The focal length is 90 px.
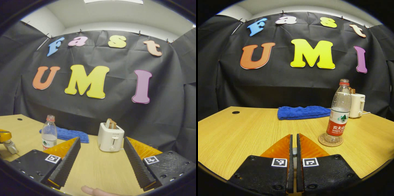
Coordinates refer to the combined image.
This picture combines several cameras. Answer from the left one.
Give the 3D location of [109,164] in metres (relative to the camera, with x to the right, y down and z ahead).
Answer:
(0.049, 0.368, 0.300)

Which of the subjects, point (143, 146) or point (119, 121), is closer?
point (143, 146)

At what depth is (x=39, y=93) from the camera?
0.756m

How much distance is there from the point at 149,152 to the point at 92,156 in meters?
0.415

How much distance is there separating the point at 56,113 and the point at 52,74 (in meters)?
0.459

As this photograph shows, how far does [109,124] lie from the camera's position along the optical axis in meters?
0.539

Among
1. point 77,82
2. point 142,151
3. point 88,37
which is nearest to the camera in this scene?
point 142,151

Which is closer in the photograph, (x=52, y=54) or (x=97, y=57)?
(x=97, y=57)

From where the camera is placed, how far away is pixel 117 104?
66.0cm

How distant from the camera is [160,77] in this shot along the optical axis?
1.882ft

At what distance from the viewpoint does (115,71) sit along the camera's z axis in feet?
2.290

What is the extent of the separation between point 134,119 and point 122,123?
0.100 metres

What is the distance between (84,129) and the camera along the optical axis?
0.693 m

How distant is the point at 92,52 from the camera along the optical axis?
77.6cm

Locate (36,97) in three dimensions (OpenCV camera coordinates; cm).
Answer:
(-65.3, -1.0, 74.9)

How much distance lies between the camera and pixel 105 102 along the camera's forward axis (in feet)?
2.225

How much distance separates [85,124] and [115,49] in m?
0.857

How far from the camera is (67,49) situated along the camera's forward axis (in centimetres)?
84.6

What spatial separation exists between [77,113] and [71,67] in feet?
1.650

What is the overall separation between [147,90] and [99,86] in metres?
0.392

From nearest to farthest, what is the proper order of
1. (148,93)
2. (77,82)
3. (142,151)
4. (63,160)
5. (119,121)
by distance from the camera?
(63,160) → (142,151) → (148,93) → (119,121) → (77,82)

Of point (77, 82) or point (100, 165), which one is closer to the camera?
point (100, 165)

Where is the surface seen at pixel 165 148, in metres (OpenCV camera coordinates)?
(0.539, 0.470, 0.422)
